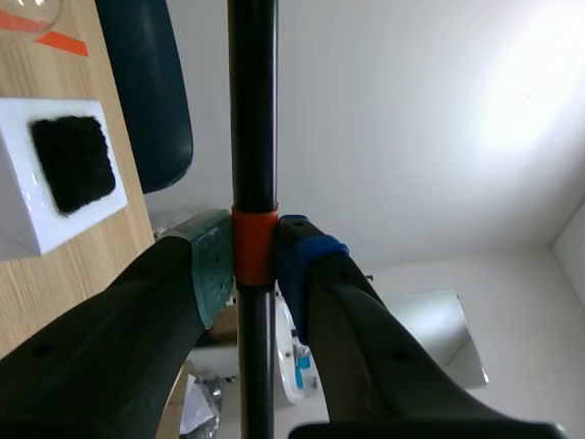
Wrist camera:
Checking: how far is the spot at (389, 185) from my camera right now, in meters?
~2.017 meters
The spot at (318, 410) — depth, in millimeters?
~2431 millimeters
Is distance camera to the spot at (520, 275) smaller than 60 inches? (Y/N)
N
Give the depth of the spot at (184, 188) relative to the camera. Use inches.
~75.5 inches
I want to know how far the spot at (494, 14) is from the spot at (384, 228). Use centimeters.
~124.7 centimeters
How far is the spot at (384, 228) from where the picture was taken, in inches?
~91.3 inches
